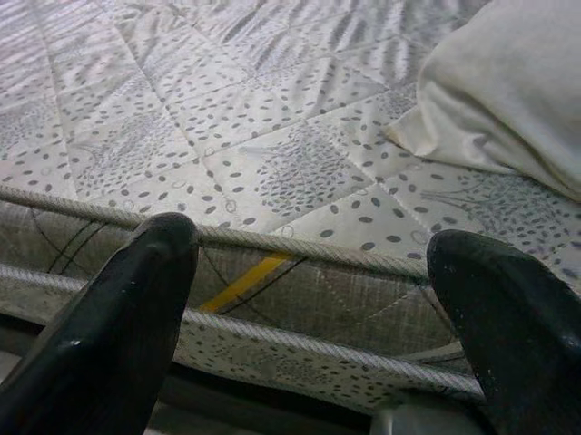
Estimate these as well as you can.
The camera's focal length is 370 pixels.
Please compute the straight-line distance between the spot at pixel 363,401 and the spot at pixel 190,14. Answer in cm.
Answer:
~57.2 centimetres.
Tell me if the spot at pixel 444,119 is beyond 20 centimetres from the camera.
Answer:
Yes.
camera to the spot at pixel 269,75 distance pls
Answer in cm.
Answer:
~39.9 centimetres.
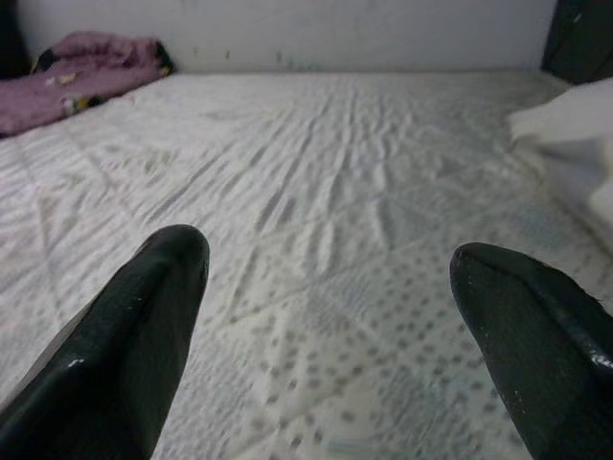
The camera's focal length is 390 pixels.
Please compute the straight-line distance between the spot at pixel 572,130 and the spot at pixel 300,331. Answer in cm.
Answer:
~41.1 centimetres.
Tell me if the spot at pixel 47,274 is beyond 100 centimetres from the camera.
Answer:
No.
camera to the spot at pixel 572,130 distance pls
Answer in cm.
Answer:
~46.5 centimetres.
